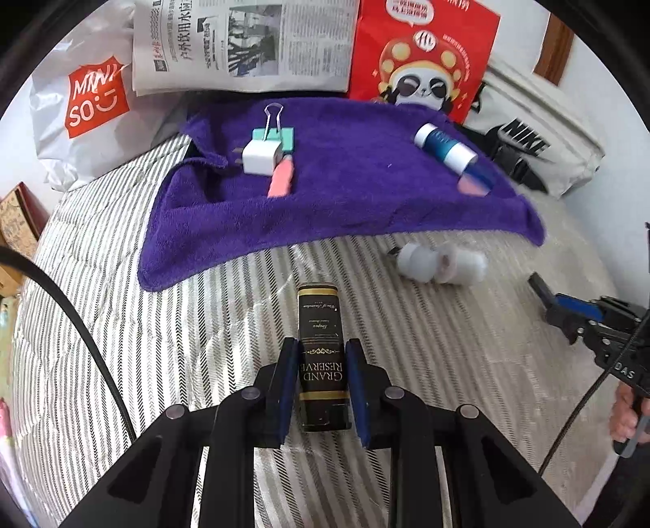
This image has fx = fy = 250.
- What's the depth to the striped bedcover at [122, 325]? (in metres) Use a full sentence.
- The depth of the striped bedcover at [122, 325] is 0.128 meters.
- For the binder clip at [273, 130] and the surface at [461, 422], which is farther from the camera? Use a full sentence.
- Of the binder clip at [273, 130] and the surface at [461, 422], the camera is farther from the binder clip at [273, 130].
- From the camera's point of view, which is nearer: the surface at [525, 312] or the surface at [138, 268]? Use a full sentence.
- In this photo, of the surface at [525, 312] and the surface at [138, 268], the one closer to the camera is the surface at [138, 268].
